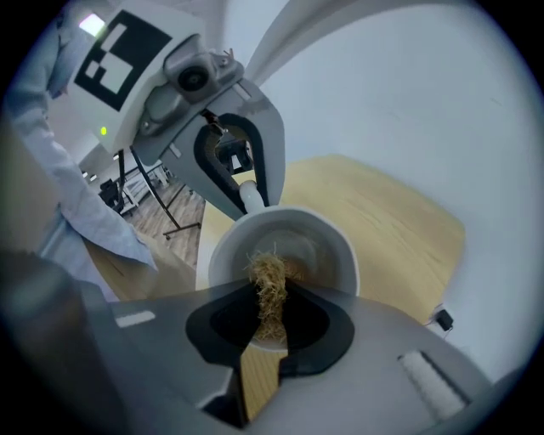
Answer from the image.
closer to viewer pixel [303, 112] vs pixel [366, 151]	pixel [366, 151]
pixel [331, 136] depth (mm)	558
pixel [349, 183] vs pixel [333, 130] farther	pixel [333, 130]
measured depth of pixel [260, 149] (mm)	92
depth reading for pixel [259, 150] (mm)	93
